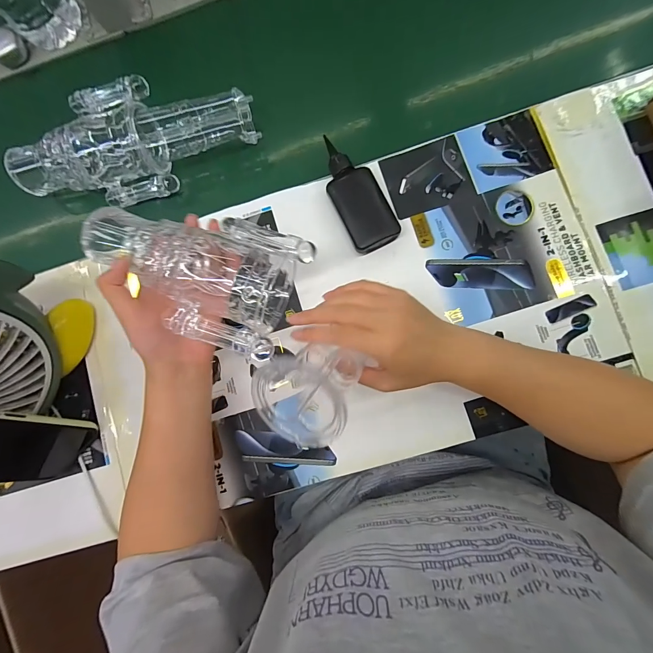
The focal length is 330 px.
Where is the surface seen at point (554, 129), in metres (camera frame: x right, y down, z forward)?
(0.261, -0.226, 0.373)

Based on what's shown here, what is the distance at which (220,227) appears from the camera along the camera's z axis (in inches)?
12.32

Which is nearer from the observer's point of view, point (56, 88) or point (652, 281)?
point (652, 281)

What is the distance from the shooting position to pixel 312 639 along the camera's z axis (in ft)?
0.68

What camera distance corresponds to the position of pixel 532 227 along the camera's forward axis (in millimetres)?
368

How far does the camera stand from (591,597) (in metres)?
0.21

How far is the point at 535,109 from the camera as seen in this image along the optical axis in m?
0.38

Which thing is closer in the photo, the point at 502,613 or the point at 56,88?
the point at 502,613

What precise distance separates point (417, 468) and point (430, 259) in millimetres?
276

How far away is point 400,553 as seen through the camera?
264 mm

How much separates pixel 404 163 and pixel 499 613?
1.378 feet

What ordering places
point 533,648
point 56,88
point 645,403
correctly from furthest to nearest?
point 56,88 > point 645,403 > point 533,648

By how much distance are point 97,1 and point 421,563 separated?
0.71 meters

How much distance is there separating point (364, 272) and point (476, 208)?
146 millimetres

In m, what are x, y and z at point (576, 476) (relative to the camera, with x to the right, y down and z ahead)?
(0.469, 0.281, 0.612)

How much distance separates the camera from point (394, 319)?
267 millimetres

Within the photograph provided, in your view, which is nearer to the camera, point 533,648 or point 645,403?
point 533,648

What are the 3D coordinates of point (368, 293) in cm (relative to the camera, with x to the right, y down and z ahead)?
(3.6, -2.8, 28.2)

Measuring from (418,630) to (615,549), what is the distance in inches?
6.40

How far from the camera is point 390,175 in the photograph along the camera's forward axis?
15.21 inches

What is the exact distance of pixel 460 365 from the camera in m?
0.28

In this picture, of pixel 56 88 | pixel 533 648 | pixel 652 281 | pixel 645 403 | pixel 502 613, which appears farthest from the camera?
pixel 56 88

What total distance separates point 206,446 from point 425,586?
220mm
